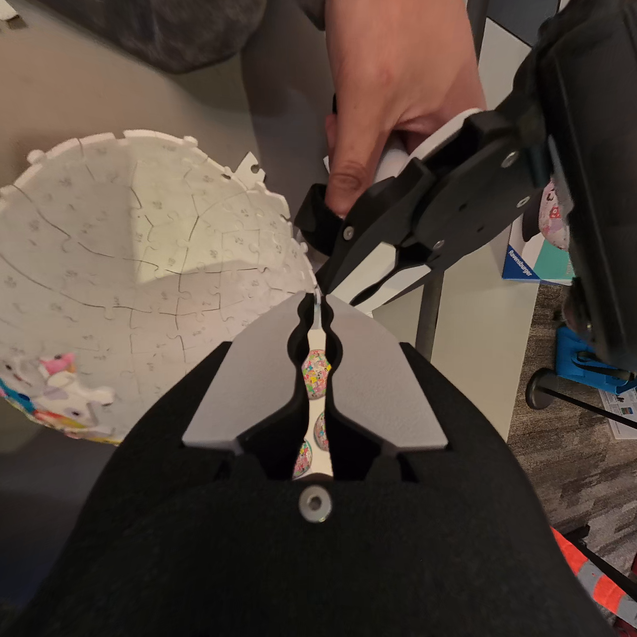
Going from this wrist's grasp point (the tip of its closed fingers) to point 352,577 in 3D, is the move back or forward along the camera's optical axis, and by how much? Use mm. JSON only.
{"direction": "back", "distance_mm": 102}

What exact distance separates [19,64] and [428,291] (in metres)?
0.315

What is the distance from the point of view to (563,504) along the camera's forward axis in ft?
6.030

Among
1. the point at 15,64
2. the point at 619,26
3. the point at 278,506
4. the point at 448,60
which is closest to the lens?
the point at 278,506

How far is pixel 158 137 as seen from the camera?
0.107 meters

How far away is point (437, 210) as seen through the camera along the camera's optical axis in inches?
4.24

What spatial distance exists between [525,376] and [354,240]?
178.6 cm

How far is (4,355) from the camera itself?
0.289 ft

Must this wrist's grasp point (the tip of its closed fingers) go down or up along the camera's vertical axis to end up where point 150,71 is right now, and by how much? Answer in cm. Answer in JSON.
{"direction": "up", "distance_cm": 13.8}

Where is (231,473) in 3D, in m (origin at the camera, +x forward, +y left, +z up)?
(0.057, 0.019, -0.033)

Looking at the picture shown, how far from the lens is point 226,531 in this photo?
0.149ft

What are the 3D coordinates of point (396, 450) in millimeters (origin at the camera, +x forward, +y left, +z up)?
(62, -18, -31)

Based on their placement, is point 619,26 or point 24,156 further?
point 24,156

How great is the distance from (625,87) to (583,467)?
2.748 metres

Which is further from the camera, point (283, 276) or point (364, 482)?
point (283, 276)

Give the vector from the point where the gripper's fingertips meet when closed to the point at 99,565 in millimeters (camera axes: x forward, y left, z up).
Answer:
(-101, 34, -49)

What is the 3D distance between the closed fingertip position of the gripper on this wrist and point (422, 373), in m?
0.074

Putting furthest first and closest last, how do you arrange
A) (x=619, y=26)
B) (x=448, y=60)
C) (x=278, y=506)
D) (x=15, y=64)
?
(x=15, y=64) → (x=448, y=60) → (x=619, y=26) → (x=278, y=506)

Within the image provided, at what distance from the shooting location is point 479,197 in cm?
11.1

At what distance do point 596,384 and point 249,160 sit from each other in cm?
194.4

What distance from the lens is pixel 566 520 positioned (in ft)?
6.212

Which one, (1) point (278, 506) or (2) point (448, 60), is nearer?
(1) point (278, 506)

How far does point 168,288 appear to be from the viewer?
0.170 m

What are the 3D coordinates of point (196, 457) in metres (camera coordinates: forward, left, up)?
(0.060, 0.027, -0.031)

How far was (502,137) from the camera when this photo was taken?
9.0 cm

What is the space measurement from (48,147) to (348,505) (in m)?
0.227

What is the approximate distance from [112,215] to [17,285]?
4.7cm
